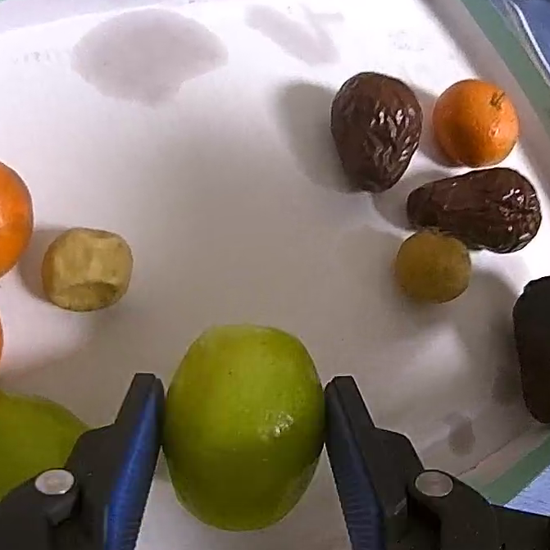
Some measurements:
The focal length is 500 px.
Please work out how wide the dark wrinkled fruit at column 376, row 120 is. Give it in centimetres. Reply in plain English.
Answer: The width across the dark wrinkled fruit at column 376, row 120 works out to 3.3cm.
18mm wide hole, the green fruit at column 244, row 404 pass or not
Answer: Nope.
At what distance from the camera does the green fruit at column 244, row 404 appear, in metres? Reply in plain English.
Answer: The distance from the camera to the green fruit at column 244, row 404 is 0.102m.
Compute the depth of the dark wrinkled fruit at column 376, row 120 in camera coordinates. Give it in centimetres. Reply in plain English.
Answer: Seen from the camera, the dark wrinkled fruit at column 376, row 120 lies at a depth of 16.9cm.
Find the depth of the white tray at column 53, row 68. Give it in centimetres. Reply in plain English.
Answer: The range from the camera to the white tray at column 53, row 68 is 17.5cm.
